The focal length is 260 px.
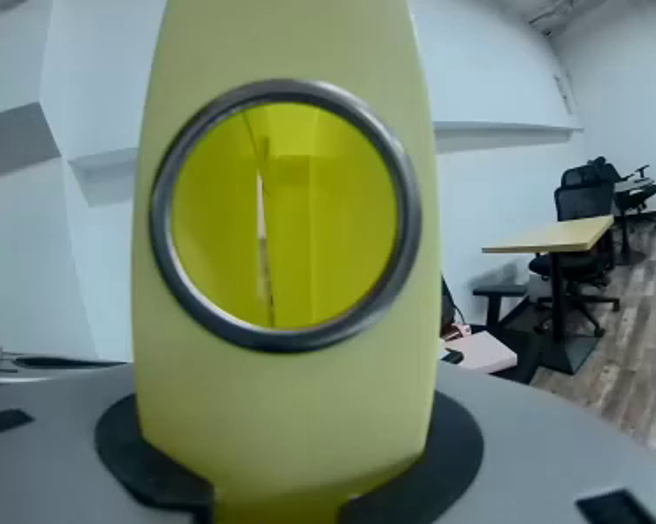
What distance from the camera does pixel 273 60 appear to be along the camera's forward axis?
0.154 ft

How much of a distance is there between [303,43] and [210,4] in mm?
28

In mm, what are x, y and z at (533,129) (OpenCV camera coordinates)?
(2111, -1208, 2137)

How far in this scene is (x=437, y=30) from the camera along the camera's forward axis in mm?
1390

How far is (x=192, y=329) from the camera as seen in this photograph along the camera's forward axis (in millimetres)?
49

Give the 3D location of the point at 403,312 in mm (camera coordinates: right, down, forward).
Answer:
(16, 11, 56)

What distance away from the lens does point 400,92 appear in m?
0.052

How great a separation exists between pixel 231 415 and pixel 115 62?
1.195 meters

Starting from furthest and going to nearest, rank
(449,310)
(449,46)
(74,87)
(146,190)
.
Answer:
(449,46) → (449,310) → (74,87) → (146,190)

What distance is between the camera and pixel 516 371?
2.846ft

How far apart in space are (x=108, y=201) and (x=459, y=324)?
1581 mm

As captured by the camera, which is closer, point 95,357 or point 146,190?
point 146,190

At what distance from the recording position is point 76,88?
0.557m

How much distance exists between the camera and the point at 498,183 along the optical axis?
6.076 ft

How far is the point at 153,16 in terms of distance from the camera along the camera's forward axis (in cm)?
63.6

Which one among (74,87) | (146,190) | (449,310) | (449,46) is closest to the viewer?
(146,190)

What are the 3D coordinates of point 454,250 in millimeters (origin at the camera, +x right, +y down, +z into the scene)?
(784, -52, 1603)

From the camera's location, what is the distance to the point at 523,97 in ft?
6.234

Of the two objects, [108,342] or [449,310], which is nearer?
[108,342]

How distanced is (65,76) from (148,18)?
1.353 feet

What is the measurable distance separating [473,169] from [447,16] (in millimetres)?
1246

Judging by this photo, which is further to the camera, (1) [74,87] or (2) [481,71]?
(2) [481,71]

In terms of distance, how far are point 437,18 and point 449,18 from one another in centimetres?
19.0
